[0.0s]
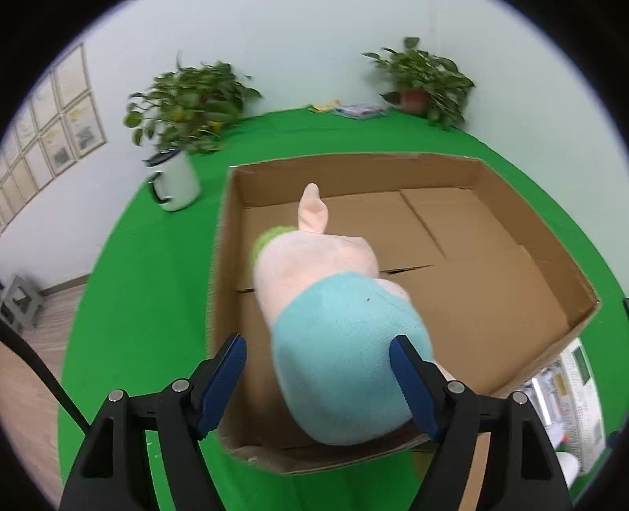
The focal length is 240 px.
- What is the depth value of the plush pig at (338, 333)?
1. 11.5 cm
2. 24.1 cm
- 1
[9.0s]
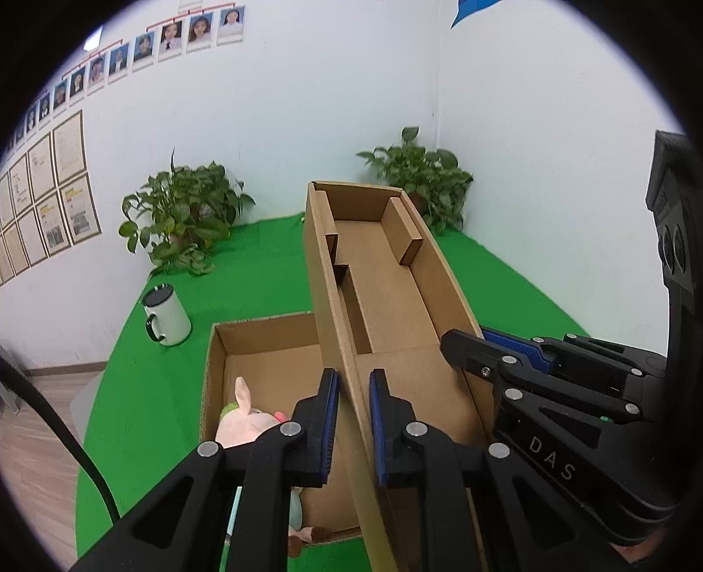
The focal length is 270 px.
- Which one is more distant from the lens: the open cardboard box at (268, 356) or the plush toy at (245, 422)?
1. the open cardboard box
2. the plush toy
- 1
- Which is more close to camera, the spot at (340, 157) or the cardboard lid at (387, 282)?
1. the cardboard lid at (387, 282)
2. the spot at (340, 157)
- 1
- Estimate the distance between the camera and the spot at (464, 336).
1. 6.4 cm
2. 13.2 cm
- 2
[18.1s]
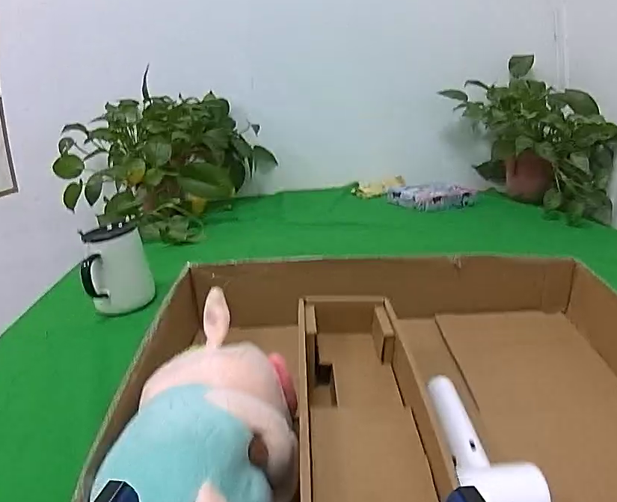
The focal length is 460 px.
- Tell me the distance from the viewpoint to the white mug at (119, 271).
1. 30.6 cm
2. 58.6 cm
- 2
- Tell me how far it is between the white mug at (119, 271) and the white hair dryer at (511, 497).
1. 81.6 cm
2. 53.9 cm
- 2
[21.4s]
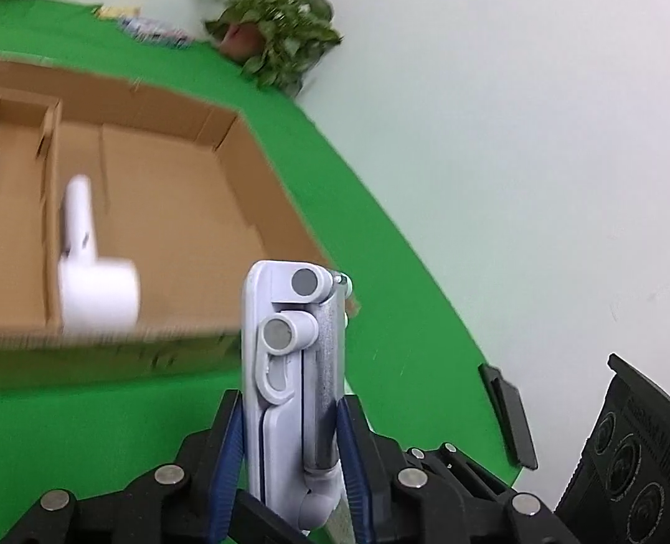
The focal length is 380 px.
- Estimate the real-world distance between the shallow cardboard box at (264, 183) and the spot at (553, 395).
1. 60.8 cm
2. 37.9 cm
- 1
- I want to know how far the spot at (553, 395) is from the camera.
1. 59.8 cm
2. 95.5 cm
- 1
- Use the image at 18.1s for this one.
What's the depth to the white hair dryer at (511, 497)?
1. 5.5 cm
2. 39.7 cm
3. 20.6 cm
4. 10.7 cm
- 3
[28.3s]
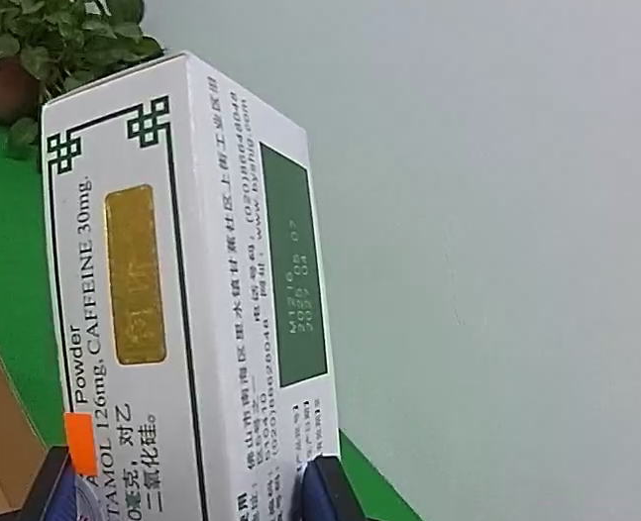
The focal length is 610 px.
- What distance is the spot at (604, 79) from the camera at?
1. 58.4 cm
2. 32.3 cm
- 1
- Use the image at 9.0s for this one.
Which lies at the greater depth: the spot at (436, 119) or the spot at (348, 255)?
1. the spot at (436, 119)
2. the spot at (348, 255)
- 1
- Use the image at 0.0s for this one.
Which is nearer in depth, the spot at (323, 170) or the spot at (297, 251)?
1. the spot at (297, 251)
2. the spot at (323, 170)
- 1
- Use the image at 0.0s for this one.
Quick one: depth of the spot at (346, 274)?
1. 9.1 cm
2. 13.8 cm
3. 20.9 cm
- 2
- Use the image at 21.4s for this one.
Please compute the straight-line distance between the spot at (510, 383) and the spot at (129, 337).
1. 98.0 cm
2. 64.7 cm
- 2
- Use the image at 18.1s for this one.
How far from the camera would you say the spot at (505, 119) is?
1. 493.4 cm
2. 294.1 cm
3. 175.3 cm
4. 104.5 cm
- 4
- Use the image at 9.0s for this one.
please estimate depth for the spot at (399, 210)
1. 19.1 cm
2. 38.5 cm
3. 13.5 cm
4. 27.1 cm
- 1
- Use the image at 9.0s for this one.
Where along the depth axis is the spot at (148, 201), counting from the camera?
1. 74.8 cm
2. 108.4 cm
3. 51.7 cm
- 1
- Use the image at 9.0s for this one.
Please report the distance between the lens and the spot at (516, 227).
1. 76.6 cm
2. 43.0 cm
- 1
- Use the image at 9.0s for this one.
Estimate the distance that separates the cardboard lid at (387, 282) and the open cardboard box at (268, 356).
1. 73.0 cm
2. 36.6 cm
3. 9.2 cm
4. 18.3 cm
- 2
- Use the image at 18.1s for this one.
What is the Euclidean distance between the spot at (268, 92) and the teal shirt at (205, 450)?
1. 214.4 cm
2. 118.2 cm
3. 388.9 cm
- 2
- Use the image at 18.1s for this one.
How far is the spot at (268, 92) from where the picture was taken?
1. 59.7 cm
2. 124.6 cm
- 2
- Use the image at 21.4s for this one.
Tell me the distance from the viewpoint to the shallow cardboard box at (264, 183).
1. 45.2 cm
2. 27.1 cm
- 1
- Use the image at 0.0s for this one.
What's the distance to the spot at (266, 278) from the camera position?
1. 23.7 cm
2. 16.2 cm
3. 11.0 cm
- 2
